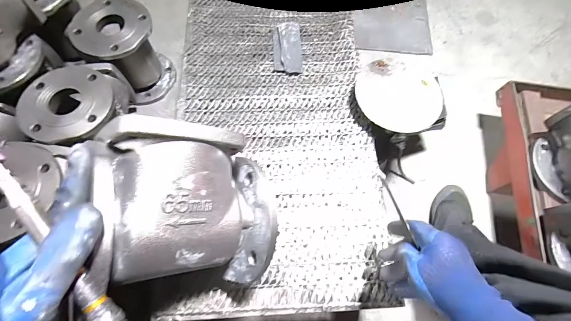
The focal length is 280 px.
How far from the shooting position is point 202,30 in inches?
25.18

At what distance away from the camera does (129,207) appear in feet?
0.906

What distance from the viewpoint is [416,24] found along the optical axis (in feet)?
3.052

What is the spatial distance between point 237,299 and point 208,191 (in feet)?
0.727

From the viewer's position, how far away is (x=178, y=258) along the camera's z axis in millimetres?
303

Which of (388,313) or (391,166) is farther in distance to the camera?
(391,166)

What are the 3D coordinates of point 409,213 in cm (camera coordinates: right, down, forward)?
(31.5, 13.5, 72.0)

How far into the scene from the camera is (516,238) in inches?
24.53

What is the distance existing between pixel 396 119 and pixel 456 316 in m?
0.357

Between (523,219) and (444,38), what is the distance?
0.613m

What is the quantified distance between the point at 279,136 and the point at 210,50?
25.8 centimetres

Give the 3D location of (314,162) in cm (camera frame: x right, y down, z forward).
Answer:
(5.6, 0.3, 53.9)

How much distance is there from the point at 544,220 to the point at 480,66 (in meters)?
0.512

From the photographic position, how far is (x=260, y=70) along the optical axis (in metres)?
0.609

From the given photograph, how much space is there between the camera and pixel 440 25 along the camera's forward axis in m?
0.939

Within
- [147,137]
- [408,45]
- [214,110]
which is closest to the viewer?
[147,137]

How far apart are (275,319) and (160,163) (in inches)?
18.66

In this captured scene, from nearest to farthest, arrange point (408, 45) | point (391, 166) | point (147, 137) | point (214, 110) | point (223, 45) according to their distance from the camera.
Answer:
point (147, 137), point (214, 110), point (223, 45), point (391, 166), point (408, 45)

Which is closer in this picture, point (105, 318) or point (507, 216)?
point (105, 318)

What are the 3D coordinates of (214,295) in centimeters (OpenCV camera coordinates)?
(-11.2, 21.3, 44.2)

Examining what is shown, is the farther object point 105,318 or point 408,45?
point 408,45

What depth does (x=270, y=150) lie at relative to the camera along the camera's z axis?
543 millimetres

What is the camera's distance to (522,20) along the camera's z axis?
0.968 meters
